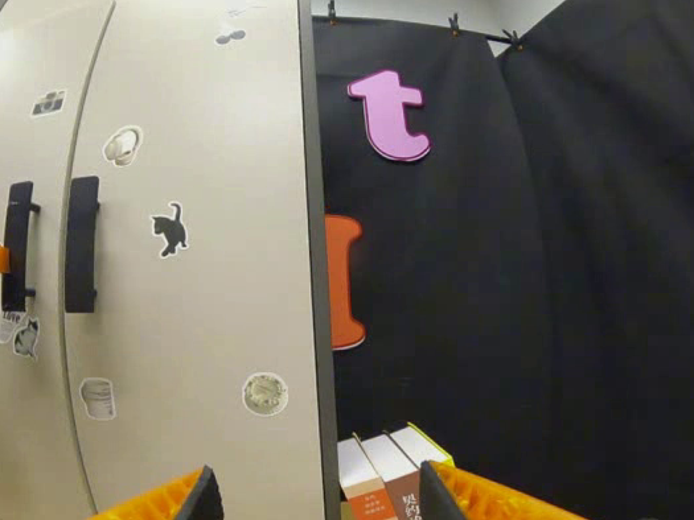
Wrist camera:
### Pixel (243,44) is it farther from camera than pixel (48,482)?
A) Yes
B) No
A)

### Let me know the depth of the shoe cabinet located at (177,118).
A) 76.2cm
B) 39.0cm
B)

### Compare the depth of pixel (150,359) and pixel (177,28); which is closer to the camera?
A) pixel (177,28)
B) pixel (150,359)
B)

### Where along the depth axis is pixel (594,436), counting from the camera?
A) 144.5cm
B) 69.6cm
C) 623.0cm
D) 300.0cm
B)

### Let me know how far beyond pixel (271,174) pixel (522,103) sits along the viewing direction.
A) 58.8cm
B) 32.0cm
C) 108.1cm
A)

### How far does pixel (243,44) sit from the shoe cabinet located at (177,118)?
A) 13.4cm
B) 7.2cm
A)

